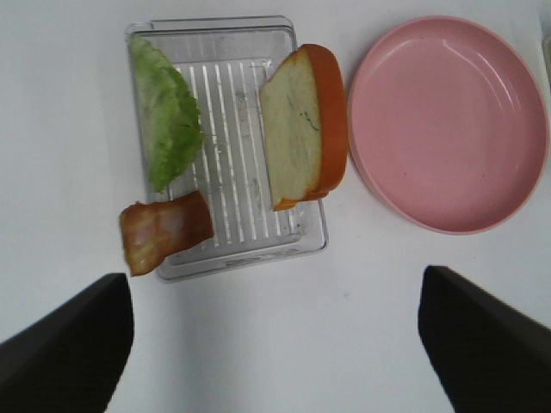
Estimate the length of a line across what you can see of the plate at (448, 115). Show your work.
Physical size: about 20.6 cm
Opposite edges: (448, 17), (448, 232)
Apparent size = 232 - 17 = 215 px
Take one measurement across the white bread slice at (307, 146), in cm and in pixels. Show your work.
Physical size: about 9.9 cm
Opposite edges: (298, 49), (313, 199)
Apparent size = sqrt((313 - 298)^2 + (199 - 49)^2) = 151 px
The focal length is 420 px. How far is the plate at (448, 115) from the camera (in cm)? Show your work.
Depth = focal length * physical size / apparent size = 420 * 20.6 / 215 = 40.2 cm
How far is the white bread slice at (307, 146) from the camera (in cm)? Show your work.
Depth = focal length * physical size / apparent size = 420 * 9.9 / 151 = 27.5 cm
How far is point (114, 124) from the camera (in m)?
0.356
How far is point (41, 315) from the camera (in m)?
0.326
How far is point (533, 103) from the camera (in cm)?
42.5
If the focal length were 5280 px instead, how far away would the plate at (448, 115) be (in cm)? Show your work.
Depth = focal length * physical size / apparent size = 5280 * 20.6 / 215 = 505.9 cm
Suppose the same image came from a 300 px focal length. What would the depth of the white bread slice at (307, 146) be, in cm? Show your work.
Depth = focal length * physical size / apparent size = 300 * 9.9 / 151 = 19.7 cm
